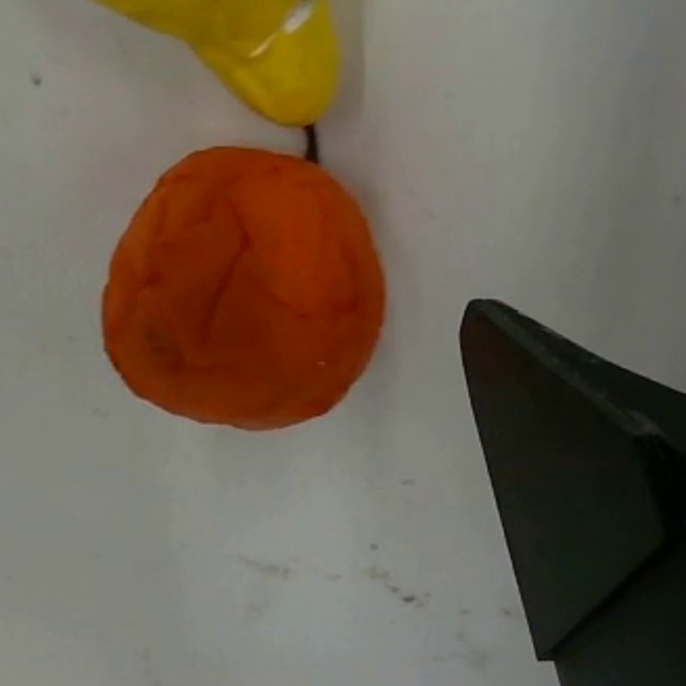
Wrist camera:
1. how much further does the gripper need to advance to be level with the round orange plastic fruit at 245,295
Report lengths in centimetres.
1.3 cm.
